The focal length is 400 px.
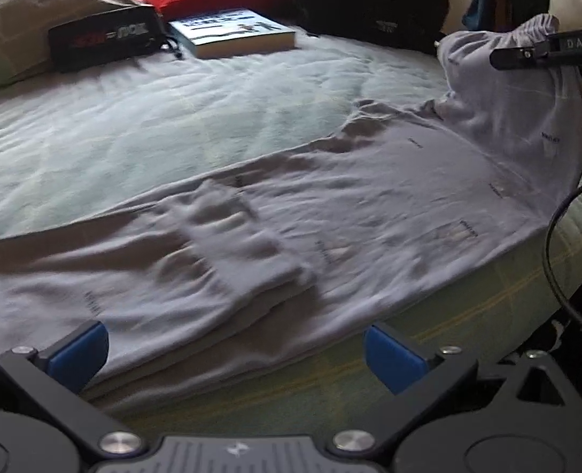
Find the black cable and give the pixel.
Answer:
[547, 256]

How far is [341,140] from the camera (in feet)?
1.189

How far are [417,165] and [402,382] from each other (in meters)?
0.273

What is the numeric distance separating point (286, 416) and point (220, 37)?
623mm

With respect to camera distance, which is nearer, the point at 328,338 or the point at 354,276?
the point at 328,338

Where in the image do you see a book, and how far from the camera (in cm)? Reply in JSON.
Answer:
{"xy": [235, 30], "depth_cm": 65.5}

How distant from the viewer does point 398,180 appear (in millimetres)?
323

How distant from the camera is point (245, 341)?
0.635 ft

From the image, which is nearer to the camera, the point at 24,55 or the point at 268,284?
the point at 268,284

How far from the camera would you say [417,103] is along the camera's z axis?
47.5cm

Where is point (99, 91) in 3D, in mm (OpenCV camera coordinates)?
(-259, -203, 478)

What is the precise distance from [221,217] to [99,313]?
0.316 feet

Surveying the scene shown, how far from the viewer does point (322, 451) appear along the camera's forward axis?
0.062 m

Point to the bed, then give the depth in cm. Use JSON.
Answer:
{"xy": [80, 149], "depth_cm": 33.9}

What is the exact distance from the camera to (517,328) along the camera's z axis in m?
0.253

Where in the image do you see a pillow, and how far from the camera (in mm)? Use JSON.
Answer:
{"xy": [23, 15], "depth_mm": 513}

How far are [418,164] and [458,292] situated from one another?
0.486 feet

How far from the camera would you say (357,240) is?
0.845 ft

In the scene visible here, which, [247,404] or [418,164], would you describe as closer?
[247,404]

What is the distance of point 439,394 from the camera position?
7.7cm

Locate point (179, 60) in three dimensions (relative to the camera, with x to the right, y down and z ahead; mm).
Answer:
(-174, -286, 581)
